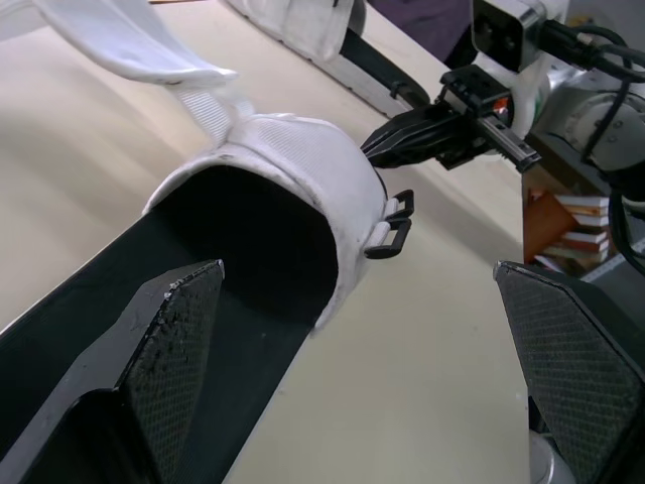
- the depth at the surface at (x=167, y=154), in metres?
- Depth: 0.212 m.
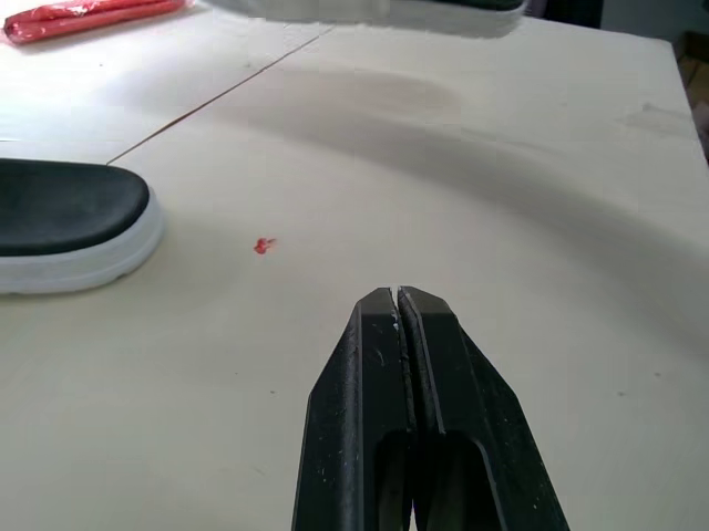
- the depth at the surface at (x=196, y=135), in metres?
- Depth: 0.312 m.
